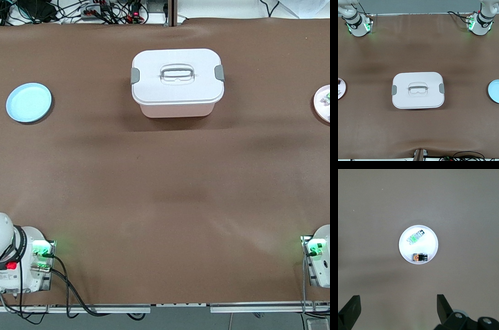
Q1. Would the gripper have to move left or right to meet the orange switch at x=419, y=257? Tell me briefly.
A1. Right, as far as I can tell.

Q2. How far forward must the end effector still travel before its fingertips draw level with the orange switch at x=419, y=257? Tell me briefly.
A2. Around 17.4 inches forward.

